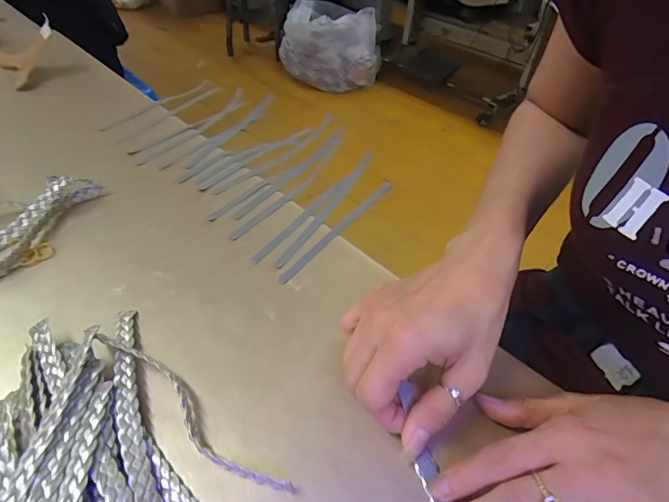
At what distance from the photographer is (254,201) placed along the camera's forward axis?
40.8cm

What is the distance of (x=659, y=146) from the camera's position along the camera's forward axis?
0.192m

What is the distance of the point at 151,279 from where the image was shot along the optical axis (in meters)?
0.338

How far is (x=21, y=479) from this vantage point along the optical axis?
210 millimetres

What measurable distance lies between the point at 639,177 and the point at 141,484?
0.291 metres

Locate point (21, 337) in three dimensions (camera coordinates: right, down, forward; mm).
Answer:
(-219, 60, 297)

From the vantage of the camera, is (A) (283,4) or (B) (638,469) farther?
(A) (283,4)

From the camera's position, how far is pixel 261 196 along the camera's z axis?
0.413 m

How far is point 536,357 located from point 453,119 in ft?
5.602

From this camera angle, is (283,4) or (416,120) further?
(283,4)

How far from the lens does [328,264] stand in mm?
353

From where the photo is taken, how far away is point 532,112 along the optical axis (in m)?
0.355

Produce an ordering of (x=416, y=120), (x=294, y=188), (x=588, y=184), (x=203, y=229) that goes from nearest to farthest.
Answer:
(x=588, y=184) < (x=203, y=229) < (x=294, y=188) < (x=416, y=120)

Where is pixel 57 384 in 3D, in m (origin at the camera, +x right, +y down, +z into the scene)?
(-0.169, 0.081, 0.258)

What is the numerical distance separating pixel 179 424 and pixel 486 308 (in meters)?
0.193

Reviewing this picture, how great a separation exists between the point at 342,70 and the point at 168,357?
2042mm

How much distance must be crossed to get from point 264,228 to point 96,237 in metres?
0.144

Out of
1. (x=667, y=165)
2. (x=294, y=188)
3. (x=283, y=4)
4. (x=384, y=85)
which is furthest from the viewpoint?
(x=283, y=4)

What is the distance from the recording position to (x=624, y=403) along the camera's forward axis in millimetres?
233

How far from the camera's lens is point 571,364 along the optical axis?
12.61 inches

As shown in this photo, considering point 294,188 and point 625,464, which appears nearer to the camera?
point 625,464

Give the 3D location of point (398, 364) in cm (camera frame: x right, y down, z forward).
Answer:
(3.5, 6.1, 22.8)

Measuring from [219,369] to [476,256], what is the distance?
18.3 centimetres
